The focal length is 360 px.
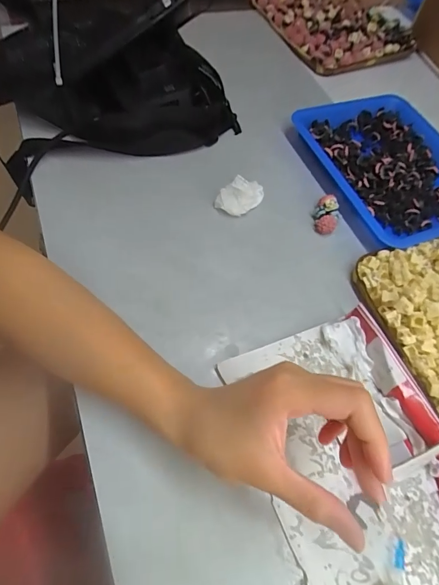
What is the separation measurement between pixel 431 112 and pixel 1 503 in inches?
31.02

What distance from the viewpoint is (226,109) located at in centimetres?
43.7

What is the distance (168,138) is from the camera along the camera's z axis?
39.5cm

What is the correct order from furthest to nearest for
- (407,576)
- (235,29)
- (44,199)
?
(235,29) > (44,199) > (407,576)

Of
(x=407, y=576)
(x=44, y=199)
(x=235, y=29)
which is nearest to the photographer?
(x=407, y=576)

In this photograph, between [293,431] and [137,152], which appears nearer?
[293,431]

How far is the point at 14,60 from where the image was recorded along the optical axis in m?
0.39

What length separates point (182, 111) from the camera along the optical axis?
1.252ft

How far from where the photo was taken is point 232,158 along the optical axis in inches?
16.98

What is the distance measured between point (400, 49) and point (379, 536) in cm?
64.4

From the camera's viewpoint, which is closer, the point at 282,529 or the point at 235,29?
the point at 282,529

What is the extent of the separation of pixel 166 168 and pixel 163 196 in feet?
0.12

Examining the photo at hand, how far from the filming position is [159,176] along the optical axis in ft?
1.33

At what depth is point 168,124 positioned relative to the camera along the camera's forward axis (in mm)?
384

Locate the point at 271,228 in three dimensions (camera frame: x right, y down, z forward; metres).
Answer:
(0.053, -0.065, 0.370)

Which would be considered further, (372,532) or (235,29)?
(235,29)

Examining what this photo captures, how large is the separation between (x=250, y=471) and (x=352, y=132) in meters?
0.42

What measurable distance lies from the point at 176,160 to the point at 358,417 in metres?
0.34

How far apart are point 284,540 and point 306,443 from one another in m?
0.07

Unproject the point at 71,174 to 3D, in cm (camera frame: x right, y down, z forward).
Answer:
(-16.0, -12.7, 39.2)

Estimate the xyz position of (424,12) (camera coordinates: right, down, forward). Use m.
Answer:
(0.319, -0.436, 0.566)

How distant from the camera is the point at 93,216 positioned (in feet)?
1.27

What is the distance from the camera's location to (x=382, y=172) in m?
0.40
